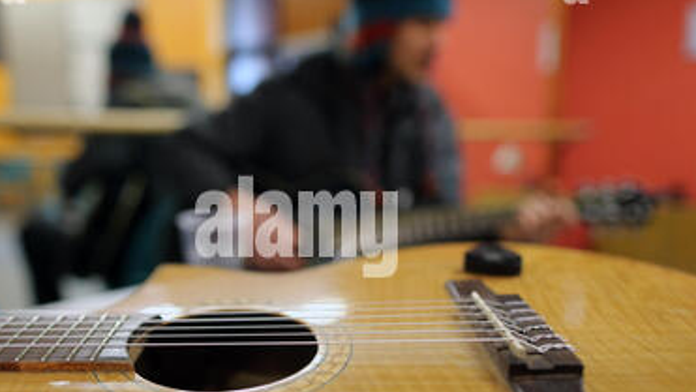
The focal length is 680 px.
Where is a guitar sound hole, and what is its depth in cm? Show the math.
Position in the image: (224, 351)
Edge pixels: (136, 359), (316, 346)
Size in pixels = √((316 − 136)² + (359 − 346)²) = 180 px
Physical size ≈ 10.7 cm
Distance from the camera = focal length × physical size / size in pixels = 680 × 10.7 / 180 = 40.4 cm
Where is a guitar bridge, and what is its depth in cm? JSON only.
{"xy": [535, 364], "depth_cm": 31.7}
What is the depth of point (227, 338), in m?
0.397
